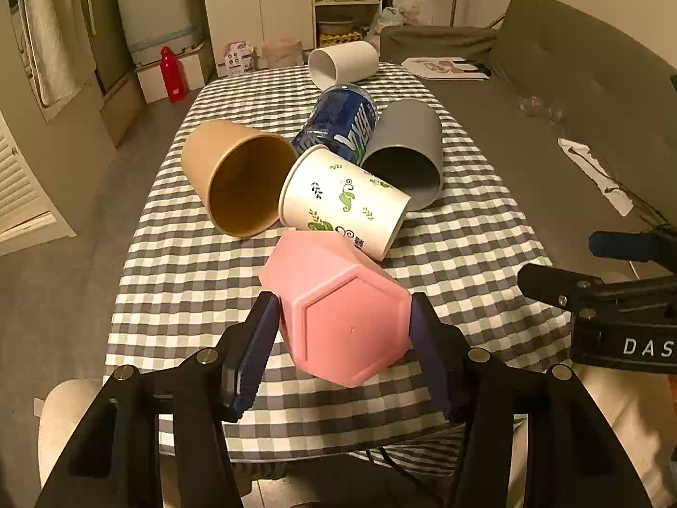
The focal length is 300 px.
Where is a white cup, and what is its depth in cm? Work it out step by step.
Pixel: (325, 192)
Endpoints: (287, 177), (398, 230)
Size in pixels = sqrt((398 - 287)^2 + (230 - 177)^2) = 123 px
Physical size ≈ 8.5 cm
Depth = focal length * physical size / size in pixels = 300 * 8.5 / 123 = 20.7 cm
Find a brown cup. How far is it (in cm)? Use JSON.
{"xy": [237, 166], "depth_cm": 28.1}
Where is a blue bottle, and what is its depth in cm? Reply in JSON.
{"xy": [342, 120], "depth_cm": 25.3}
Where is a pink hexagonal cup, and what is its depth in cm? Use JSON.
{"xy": [344, 325], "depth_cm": 11.0}
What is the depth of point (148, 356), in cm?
17.2
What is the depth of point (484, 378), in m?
0.066
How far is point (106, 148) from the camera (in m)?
1.168
